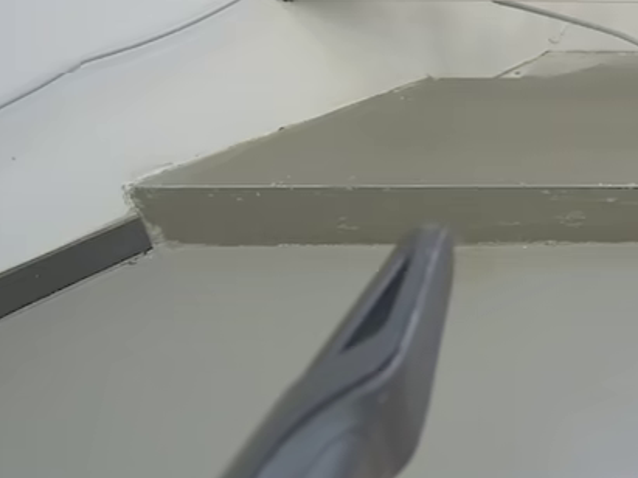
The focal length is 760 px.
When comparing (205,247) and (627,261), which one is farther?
(205,247)

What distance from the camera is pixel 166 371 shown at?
0.785 meters

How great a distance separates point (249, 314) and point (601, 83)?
516 millimetres

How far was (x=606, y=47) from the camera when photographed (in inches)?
39.67

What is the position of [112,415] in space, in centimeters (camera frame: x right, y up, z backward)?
(-17.2, -15.4, -75.7)

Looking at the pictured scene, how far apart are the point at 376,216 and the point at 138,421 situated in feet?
0.972

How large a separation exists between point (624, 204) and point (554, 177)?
3.20 inches

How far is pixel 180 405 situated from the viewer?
0.750m

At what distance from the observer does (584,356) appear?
679 mm

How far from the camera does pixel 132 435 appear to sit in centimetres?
73.4

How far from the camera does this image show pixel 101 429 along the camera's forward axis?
749mm

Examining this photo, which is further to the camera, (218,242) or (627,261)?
(218,242)

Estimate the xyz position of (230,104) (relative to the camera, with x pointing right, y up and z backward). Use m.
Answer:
(-0.092, 0.150, -0.903)

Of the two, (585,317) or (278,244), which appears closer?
(585,317)

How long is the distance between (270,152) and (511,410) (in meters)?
0.418

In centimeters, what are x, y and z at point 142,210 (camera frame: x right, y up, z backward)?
(-18.2, 3.3, -91.8)

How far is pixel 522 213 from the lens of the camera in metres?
0.795

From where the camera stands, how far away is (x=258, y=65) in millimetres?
892

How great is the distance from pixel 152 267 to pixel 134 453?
0.818 ft

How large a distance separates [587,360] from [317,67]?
475 millimetres

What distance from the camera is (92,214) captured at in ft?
2.932
